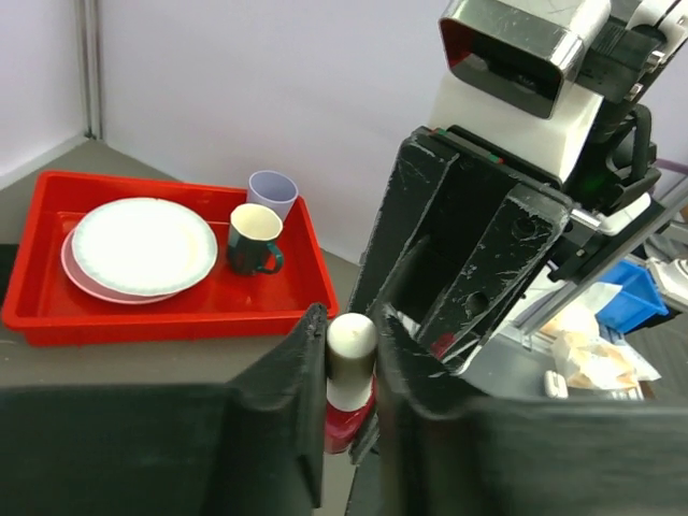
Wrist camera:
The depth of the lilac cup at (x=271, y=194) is seventy-eight centimetres.
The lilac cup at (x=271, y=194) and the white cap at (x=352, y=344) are sixty-nine centimetres apart.
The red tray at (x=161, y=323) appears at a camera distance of fifty-five centimetres.
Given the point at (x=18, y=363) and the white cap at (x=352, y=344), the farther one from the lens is the point at (x=18, y=363).
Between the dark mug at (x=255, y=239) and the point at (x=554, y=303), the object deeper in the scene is the point at (x=554, y=303).
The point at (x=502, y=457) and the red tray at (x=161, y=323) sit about fifty-nine centimetres from each other.
